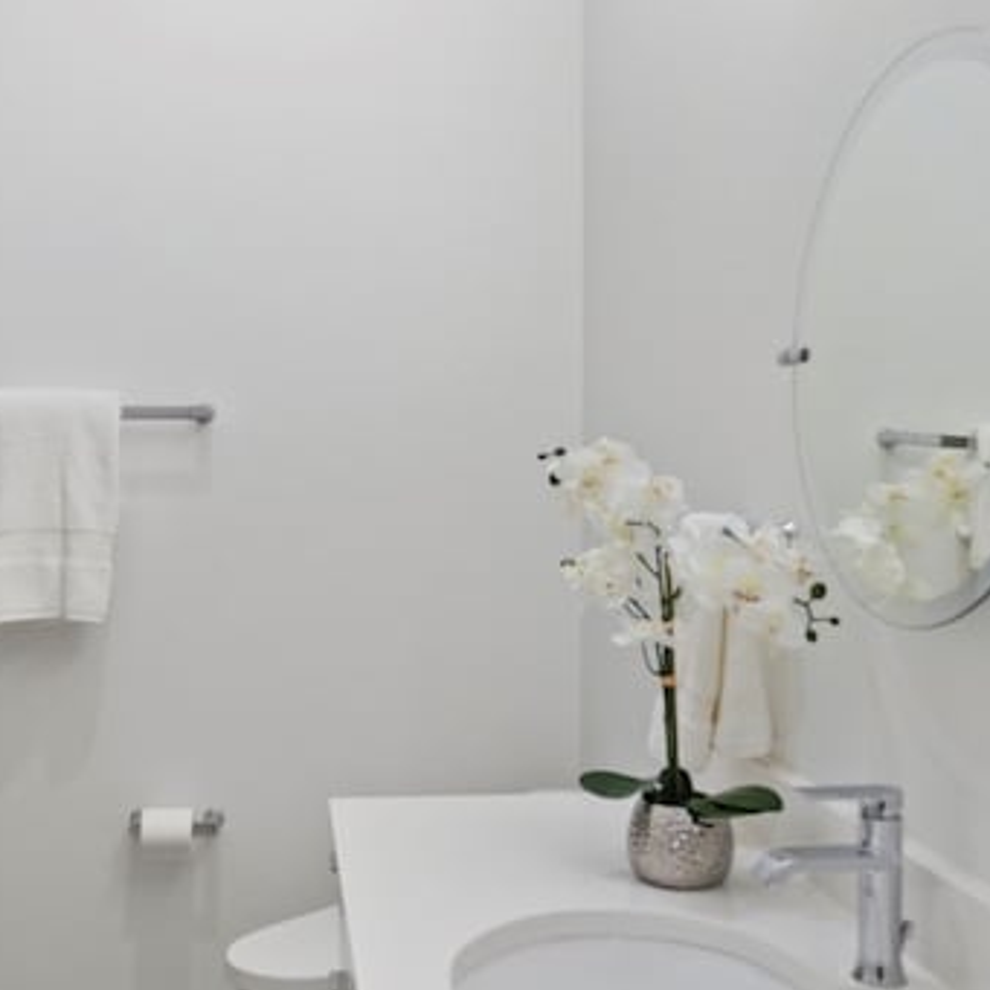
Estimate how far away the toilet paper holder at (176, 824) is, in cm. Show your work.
Endpoints: (128, 826), (223, 826)
Physical size ≈ 18.0 cm
Apparent size = 223 - 128 = 95 px
Focal length ≈ 1330 px
Depth = focal length × physical size / apparent size = 1330 × 18.0 / 95 = 252.0 cm
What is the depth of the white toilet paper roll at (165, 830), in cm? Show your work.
Endpoints: (134, 823), (194, 823)
Physical size ≈ 11.1 cm
Apparent size = 194 - 134 = 60 px
Depth = focal length × physical size / apparent size = 1330 × 11.1 / 60 = 246.1 cm
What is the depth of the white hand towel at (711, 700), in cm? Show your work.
Endpoints: (700, 608), (700, 773)
Physical size ≈ 19.5 cm
Apparent size = 773 - 608 = 165 px
Depth = focal length × physical size / apparent size = 1330 × 19.5 / 165 = 157.2 cm
